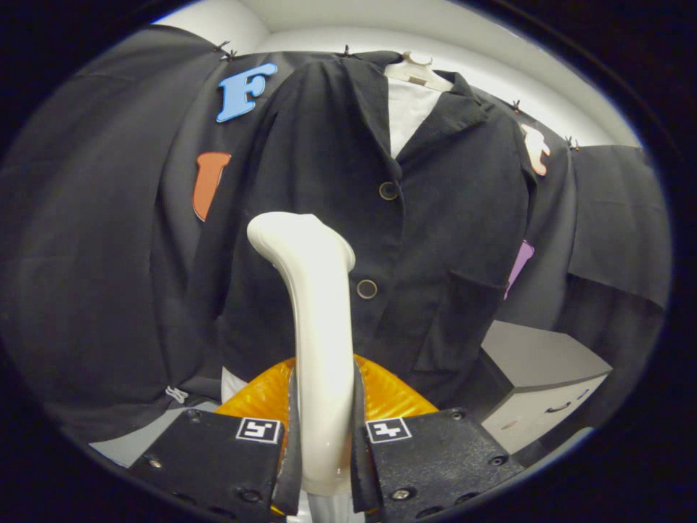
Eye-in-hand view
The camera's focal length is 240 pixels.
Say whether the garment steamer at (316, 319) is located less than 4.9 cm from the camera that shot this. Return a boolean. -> false
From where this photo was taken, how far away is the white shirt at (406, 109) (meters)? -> 0.250 m
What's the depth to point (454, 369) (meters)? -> 0.260 m
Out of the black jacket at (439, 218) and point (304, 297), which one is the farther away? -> the black jacket at (439, 218)
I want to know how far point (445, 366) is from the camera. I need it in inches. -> 10.1 in
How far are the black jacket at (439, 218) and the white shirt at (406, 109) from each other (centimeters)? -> 17.9 cm
